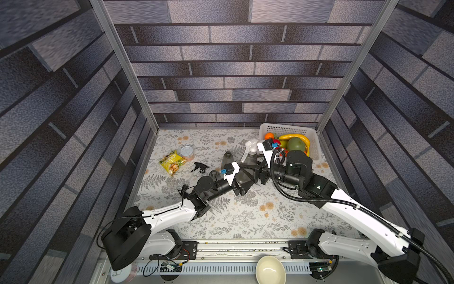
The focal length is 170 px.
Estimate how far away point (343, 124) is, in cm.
101.8
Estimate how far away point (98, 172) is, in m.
0.731
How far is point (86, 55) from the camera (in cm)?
66.0
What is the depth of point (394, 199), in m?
0.703
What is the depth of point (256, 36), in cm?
83.0
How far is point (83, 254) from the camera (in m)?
0.658
